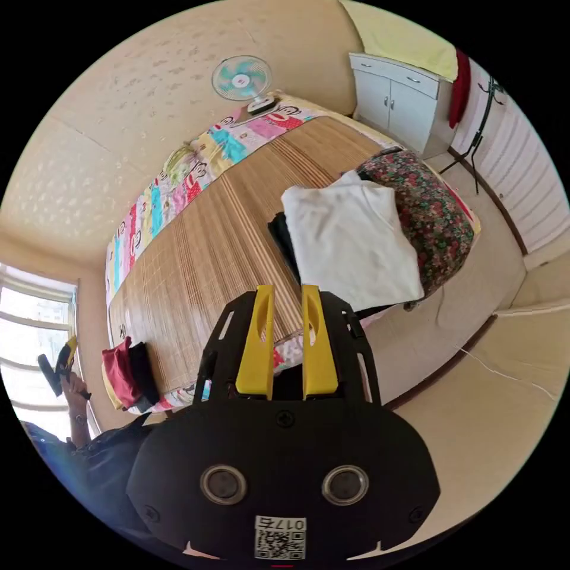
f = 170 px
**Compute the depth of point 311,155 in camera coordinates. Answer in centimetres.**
approx. 57.0 centimetres

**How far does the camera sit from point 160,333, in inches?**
approx. 26.7 inches

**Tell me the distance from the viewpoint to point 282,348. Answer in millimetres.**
approx. 493 millimetres

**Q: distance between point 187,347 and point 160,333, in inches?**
approx. 9.1 inches

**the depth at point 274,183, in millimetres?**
approx. 604 millimetres

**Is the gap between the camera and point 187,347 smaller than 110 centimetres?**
yep

